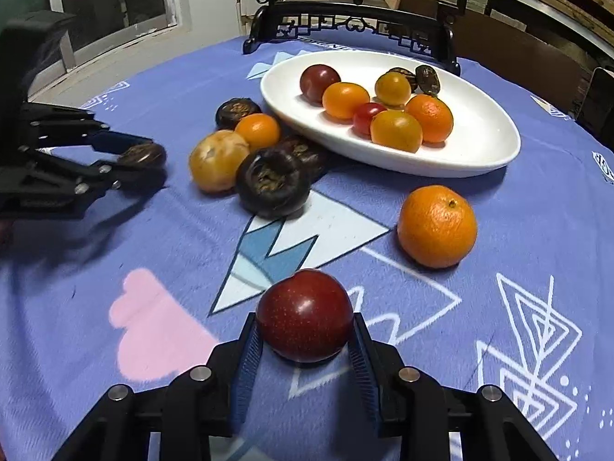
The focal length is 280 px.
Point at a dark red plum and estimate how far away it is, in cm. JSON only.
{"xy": [306, 315], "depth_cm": 10.1}
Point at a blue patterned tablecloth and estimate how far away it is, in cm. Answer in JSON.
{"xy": [535, 230], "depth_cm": 16.9}
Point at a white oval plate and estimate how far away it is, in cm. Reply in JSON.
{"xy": [479, 138], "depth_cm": 22.5}
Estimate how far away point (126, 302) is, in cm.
13.2
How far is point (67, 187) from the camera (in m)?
0.107
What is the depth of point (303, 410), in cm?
10.6
